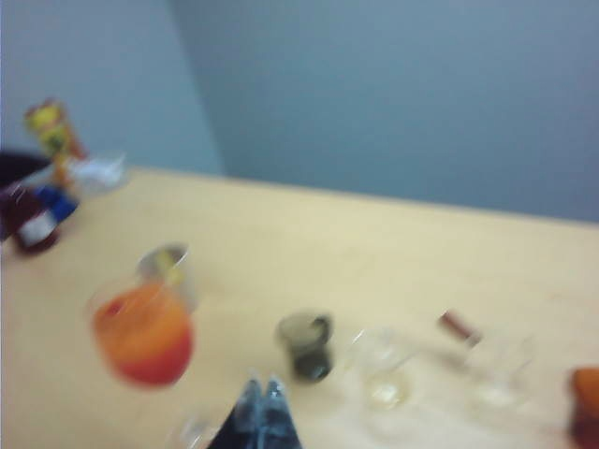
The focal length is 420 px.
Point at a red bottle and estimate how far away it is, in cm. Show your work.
Pixel: (28, 222)
Endpoints: (6, 237), (42, 204)
Apparent size = √((42 − 6)² + (237 − 204)²) = 49 px
Real size ≈ 9.9 cm
Depth = focal length × real size / apparent size = 420 × 9.9 / 49 = 84.9 cm
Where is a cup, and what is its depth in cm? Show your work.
Pixel: (304, 332)
Endpoints: (304, 311), (304, 380)
Apparent size = 380 − 311 = 69 px
Real size ≈ 7.7 cm
Depth = focal length × real size / apparent size = 420 × 7.7 / 69 = 46.9 cm
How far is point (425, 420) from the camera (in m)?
0.427
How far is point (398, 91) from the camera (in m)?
1.681
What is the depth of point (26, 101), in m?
1.635
